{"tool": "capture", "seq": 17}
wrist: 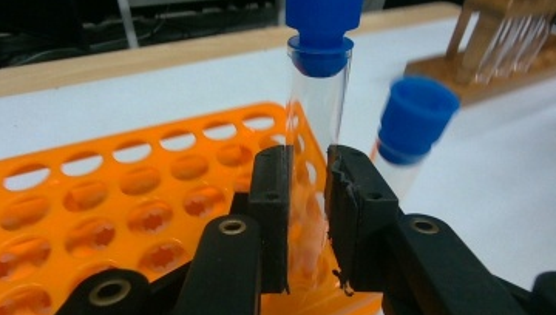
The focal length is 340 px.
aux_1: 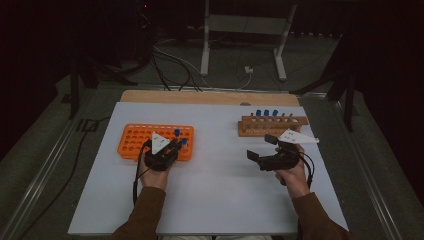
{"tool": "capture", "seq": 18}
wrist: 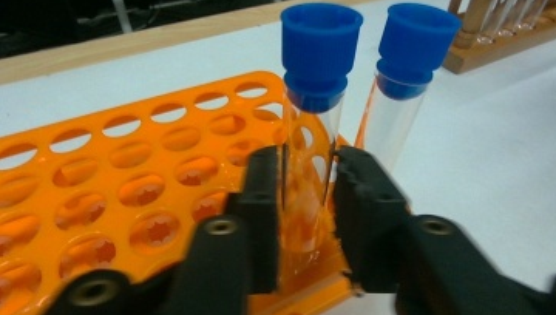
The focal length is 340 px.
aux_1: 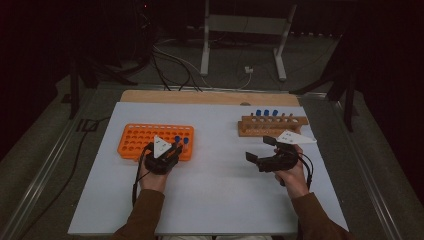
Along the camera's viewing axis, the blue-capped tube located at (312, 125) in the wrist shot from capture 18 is 7.6 centimeters out.
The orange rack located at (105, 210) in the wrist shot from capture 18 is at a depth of 12.2 centimeters.
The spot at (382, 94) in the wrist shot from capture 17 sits 30.7 centimeters from the camera.
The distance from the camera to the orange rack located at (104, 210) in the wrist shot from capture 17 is 13.5 centimeters.
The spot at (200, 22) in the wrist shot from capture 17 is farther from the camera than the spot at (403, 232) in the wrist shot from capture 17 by 187.8 centimeters.
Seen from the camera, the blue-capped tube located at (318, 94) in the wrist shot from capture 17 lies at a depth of 6.5 centimeters.
